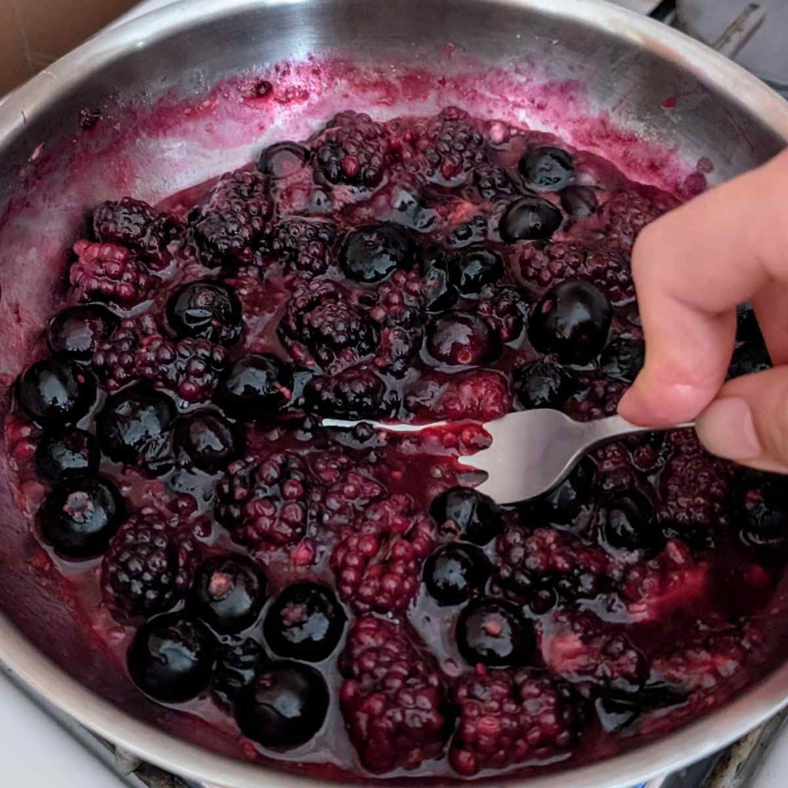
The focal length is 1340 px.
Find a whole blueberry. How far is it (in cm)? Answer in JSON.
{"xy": [283, 704], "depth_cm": 23.8}
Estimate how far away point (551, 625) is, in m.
0.256
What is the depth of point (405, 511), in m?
0.265
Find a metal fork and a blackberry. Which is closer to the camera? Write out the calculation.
Metal fork: pixel (530, 449), depth ~ 27.2 cm
Blackberry: pixel (391, 697), depth ~ 24.0 cm
Comparison: 24.0 < 27.2
Closer: blackberry
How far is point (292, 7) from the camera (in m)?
0.326
